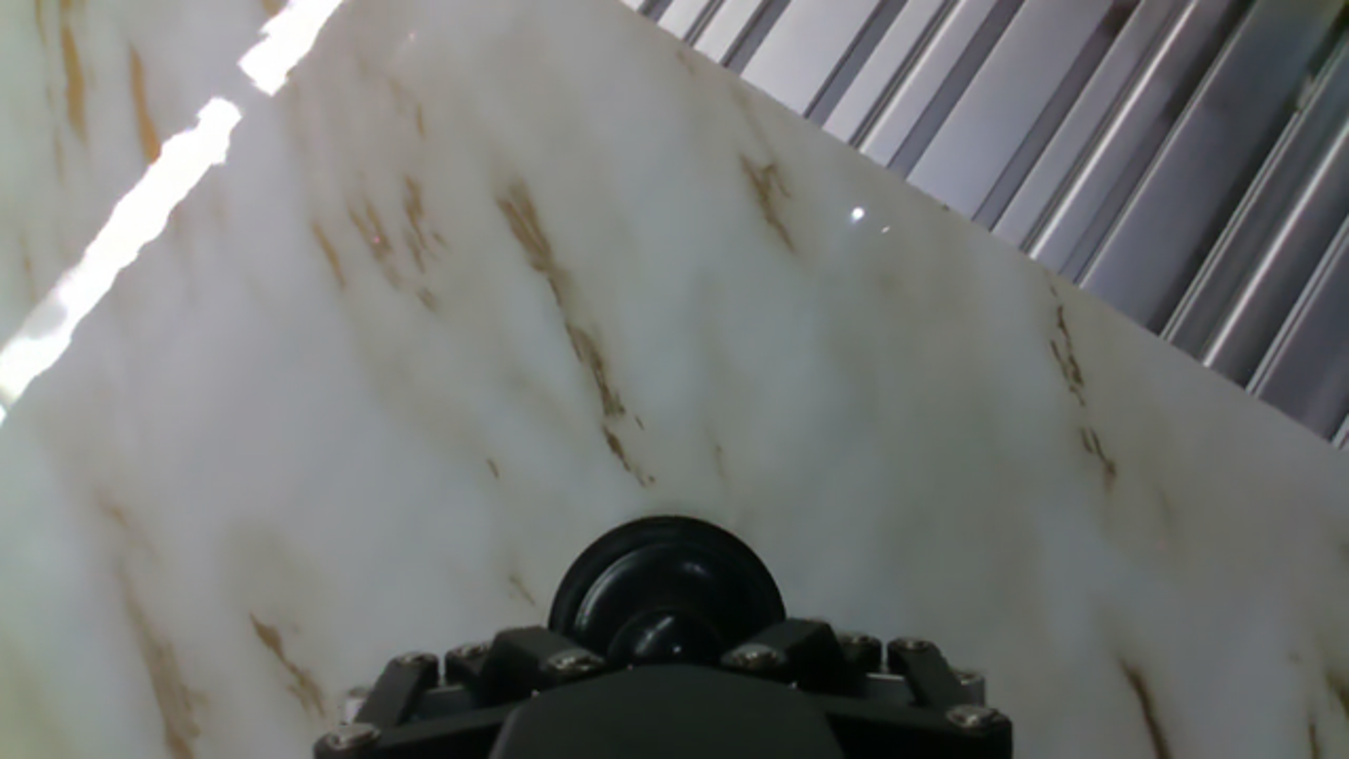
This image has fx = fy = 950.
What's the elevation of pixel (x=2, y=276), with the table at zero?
roughly 0.0 inches
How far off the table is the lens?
roughly 14.3 inches
